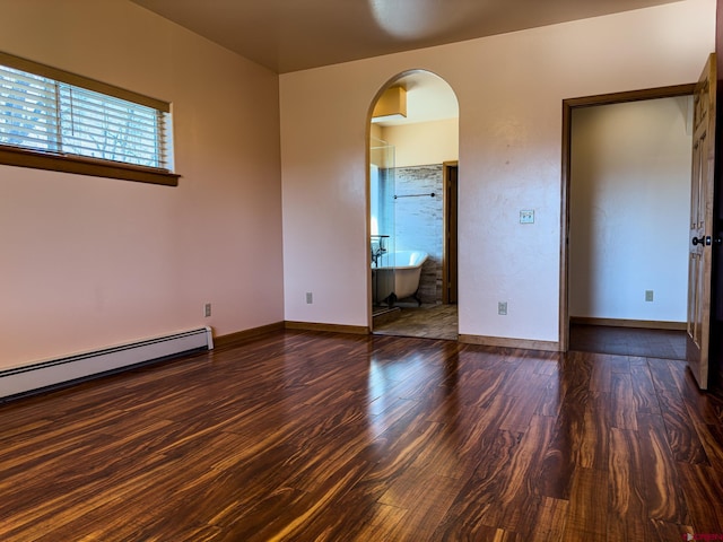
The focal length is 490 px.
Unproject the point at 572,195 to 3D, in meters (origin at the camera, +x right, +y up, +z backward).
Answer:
(2.22, 0.79, -5.14)

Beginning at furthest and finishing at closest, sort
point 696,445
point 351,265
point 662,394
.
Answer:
point 351,265, point 662,394, point 696,445

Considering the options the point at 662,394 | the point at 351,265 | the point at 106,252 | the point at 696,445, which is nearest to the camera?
the point at 696,445

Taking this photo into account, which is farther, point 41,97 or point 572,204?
point 572,204

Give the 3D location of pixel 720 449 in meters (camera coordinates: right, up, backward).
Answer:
(1.46, -0.73, -1.99)

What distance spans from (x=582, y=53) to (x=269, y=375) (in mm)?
3318

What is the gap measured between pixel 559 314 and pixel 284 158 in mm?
2997

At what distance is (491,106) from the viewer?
13.2ft

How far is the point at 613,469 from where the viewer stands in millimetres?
1836

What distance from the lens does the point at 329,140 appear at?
15.6 ft

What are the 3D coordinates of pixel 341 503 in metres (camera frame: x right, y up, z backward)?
(-0.07, -0.77, -1.61)

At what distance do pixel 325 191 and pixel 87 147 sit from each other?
218cm

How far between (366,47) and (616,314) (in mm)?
3569

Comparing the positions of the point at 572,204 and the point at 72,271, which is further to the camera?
the point at 572,204

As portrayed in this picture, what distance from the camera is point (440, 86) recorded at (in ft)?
17.5

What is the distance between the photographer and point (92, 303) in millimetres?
3168

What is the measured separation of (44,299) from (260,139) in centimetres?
246

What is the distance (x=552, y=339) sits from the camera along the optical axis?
391 centimetres

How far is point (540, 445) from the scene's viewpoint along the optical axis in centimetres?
206

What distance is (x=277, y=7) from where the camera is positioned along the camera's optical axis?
344 cm

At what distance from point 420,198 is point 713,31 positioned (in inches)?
158

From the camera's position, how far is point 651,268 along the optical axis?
4805 millimetres

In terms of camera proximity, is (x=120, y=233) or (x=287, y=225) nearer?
(x=120, y=233)
